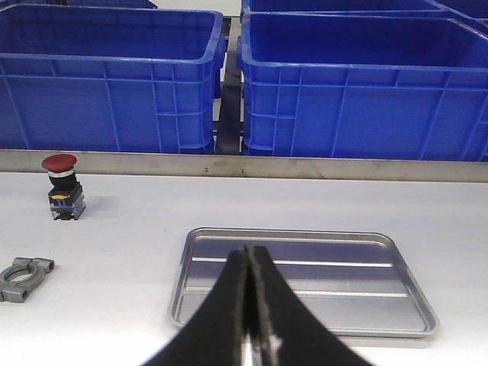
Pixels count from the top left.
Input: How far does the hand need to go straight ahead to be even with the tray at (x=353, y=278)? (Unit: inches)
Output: 8.9
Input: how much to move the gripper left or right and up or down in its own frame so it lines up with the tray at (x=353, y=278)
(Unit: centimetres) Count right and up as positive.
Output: [+11.0, -16.5]
